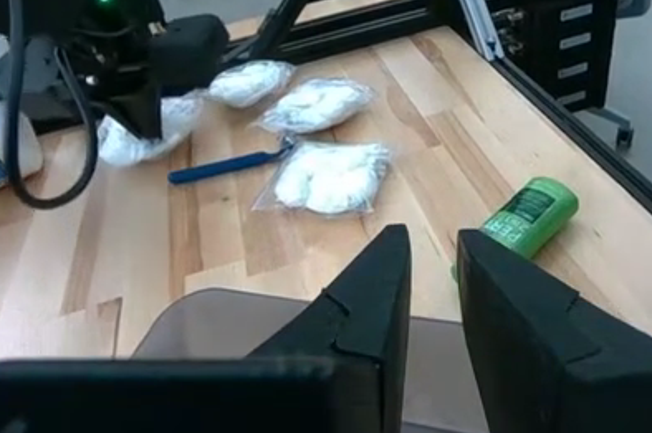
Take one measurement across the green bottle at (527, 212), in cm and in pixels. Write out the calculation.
True size ≈ 3.6 cm
Edges: (512, 197), (552, 237)
Size in pixels = sqrt((552 - 512)^2 + (237 - 197)^2) = 57 px
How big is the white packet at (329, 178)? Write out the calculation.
True size ≈ 9.0 cm
Edges: (274, 177), (382, 180)
Size in pixels = sqrt((382 - 274)^2 + (180 - 177)^2) = 108 px
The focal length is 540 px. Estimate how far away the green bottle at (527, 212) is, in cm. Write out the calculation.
Distance from the camera = focal length * true size / size in pixels = 540 * 3.6 / 57 = 34.1 cm
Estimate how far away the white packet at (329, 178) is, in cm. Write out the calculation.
Distance from the camera = focal length * true size / size in pixels = 540 * 9.0 / 108 = 45.0 cm
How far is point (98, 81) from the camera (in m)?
0.380
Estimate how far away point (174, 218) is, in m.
0.431
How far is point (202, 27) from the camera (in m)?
0.401
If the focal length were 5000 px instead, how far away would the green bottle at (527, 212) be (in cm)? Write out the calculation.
Distance from the camera = focal length * true size / size in pixels = 5000 * 3.6 / 57 = 315.8 cm
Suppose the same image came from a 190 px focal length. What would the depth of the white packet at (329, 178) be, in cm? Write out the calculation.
Distance from the camera = focal length * true size / size in pixels = 190 * 9.0 / 108 = 15.8 cm
